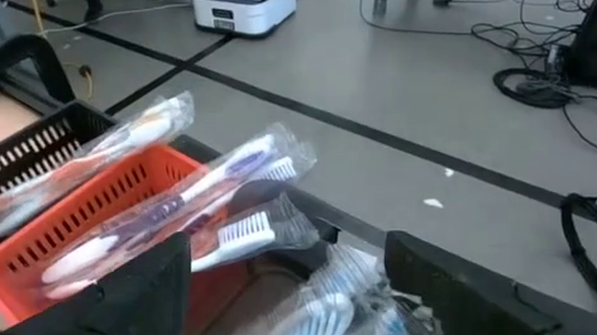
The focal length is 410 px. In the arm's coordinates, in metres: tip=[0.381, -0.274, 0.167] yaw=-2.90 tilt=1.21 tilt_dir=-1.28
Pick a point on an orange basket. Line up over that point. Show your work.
Orange basket: pixel (148, 171)
Spot straight below the gripper: below the picture
Offset right in the picture ≈ -0.103 m
Offset up in the picture ≈ 0.175 m
Picture right, in the arm's axes = (cos(yaw), sin(yaw)) = (cos(-2.90), sin(-2.90)) = (-0.971, -0.239)
Picture up, in the arm's axes = (-sin(yaw), cos(yaw)) = (0.239, -0.971)
Move = offset right * picture right + offset up * picture up = -0.103 * (-0.971, -0.239) + 0.175 * (0.239, -0.971) = (0.142, -0.145) m
New position = tip + move = (0.381, -0.274) + (0.142, -0.145) = (0.523, -0.419) m
Length of the move = sqrt(0.142^2 + (-0.145)^2) = 0.203 m
Already lined up (within 0.02 m)? 0.203 >= 0.02, so no
